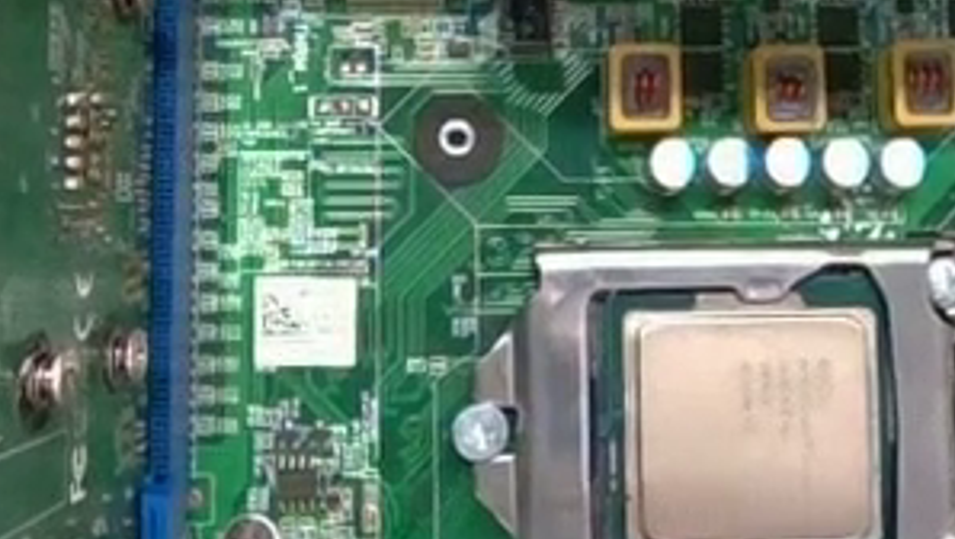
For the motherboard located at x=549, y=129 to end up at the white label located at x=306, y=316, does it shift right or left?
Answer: Left
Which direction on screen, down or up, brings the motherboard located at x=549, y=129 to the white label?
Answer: Down
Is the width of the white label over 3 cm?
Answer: Nope
